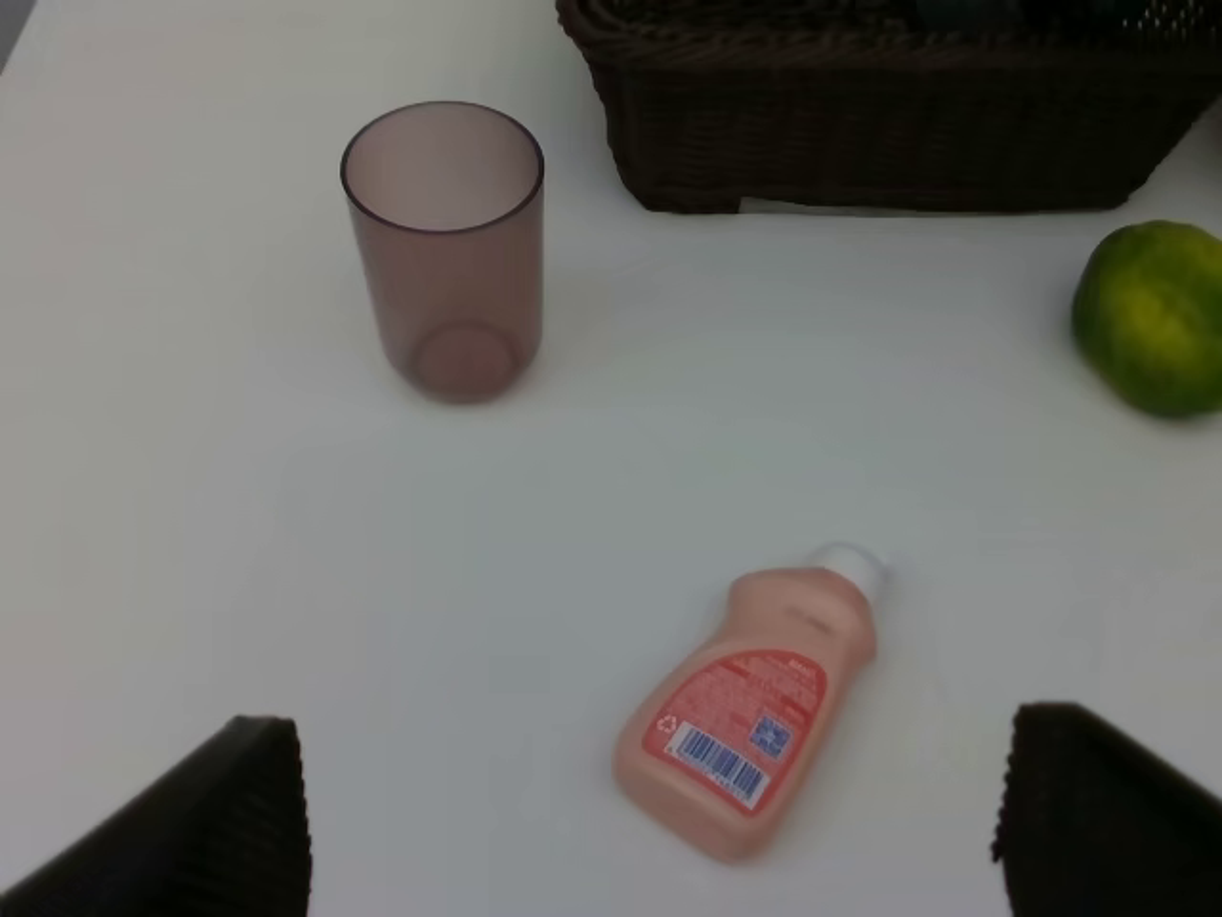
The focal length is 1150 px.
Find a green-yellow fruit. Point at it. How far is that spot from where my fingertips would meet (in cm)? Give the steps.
Where the fingertips would meet: pixel (652, 748), depth ≈ 12.4 cm
Green-yellow fruit: pixel (1148, 304), depth ≈ 45.0 cm
Forward = object depth − fingertip depth = 45.0 − 12.4 = 32.6 cm
Right of the fingertips ≈ 20.0 cm
Down from the fingertips ≈ -9.2 cm
Straight-line distance = √(forward² + right² + down²) = √(32.6² + 20.0² + (-9.2)²) = 39.3 cm
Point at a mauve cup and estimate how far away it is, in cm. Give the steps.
Pixel: (443, 176)
Edges: (442, 102), (442, 398)
Size in the image = 398 − 102 = 296 px
Physical size ≈ 11.1 cm
Depth = focal length × physical size ÷ size in the image = 1150 × 11.1 ÷ 296 = 43.1 cm
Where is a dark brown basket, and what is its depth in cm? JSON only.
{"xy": [821, 104], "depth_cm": 47.0}
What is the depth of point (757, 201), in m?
0.528
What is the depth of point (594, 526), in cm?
43.4
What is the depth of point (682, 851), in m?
0.365
